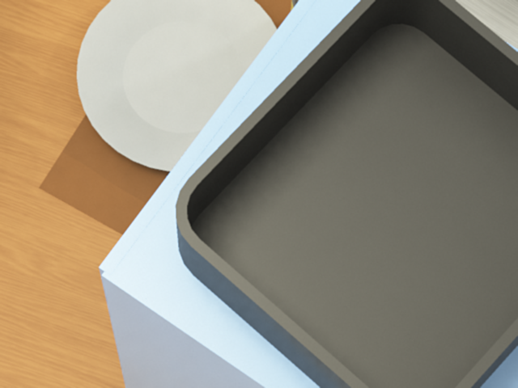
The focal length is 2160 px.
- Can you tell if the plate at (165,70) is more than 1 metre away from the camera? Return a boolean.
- true
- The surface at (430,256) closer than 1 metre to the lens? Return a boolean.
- false
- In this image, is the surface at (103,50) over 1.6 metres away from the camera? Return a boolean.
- true
